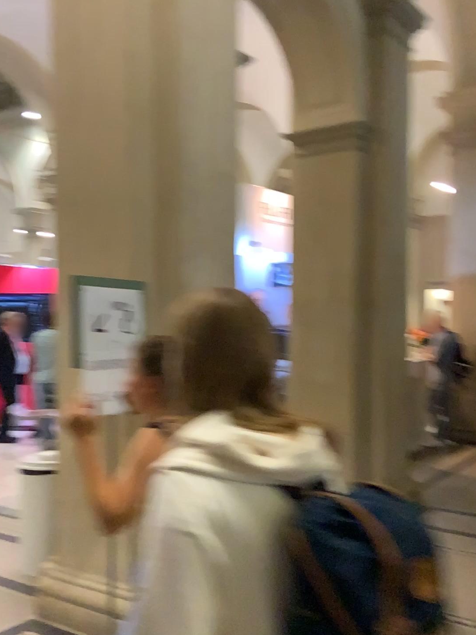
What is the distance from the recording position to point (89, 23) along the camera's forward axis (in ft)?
12.0

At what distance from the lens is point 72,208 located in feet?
12.1

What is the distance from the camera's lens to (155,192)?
363 centimetres

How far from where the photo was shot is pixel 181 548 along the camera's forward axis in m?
1.00

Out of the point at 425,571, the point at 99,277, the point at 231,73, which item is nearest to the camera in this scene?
the point at 425,571

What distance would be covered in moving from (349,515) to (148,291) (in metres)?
2.66

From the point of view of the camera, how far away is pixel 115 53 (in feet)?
11.8

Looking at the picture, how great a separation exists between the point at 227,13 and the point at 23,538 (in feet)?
11.1

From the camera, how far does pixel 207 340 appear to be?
3.82ft

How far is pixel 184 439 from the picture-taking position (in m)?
1.12

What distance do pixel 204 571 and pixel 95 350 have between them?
7.18 ft

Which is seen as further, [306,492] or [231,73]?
[231,73]

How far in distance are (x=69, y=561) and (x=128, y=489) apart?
2.14 metres

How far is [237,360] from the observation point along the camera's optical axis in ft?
3.80

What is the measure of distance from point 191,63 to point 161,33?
205 millimetres

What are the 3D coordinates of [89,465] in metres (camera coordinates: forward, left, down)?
(1.92, 0.41, 0.41)

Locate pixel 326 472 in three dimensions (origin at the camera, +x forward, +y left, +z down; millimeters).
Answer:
(1055, -134, 235)

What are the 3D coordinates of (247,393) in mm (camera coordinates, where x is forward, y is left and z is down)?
(1177, -16, 128)

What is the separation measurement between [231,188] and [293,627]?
3187 millimetres

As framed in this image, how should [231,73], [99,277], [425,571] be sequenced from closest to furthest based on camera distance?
[425,571] → [99,277] → [231,73]

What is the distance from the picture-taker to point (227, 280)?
12.8 feet
